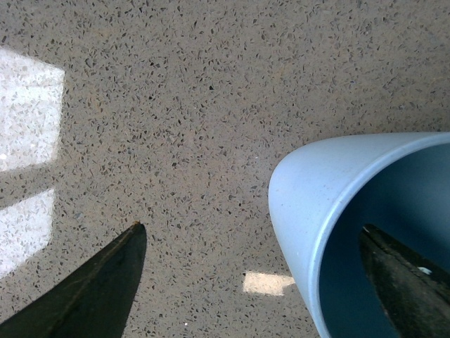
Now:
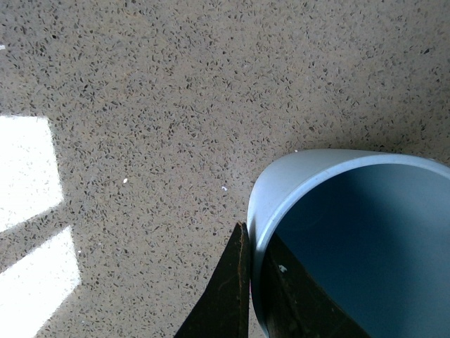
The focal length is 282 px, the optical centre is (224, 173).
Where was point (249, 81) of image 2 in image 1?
out of view
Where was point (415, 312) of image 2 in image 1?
out of view
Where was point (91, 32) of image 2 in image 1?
[423, 27]
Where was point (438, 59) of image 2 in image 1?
out of view
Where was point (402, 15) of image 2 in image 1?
out of view
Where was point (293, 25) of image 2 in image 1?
out of view
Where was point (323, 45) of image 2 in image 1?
out of view
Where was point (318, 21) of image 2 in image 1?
out of view
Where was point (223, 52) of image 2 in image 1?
out of view
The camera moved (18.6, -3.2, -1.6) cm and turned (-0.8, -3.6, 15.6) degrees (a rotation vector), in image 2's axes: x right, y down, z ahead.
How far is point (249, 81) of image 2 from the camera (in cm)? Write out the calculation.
In image 1: out of view, so can't triangulate
Estimated depth ≈ 18.3 cm
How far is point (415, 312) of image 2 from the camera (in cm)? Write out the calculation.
In image 1: out of view, so can't triangulate
Estimated depth ≈ 10.5 cm
